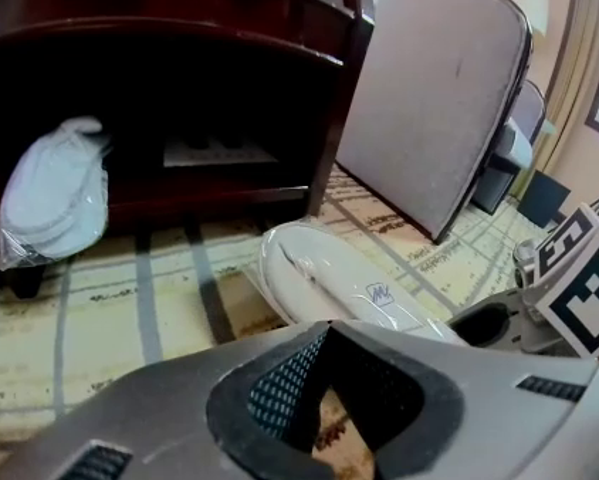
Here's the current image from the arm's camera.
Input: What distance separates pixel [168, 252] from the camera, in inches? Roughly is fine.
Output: 13 in
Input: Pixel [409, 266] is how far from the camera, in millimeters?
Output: 417 mm
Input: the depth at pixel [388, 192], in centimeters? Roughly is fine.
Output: 60 cm
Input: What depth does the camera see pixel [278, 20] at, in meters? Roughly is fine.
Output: 0.16 m
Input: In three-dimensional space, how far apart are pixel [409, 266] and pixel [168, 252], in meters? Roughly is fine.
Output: 0.45 m
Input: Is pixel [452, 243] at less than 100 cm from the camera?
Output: Yes
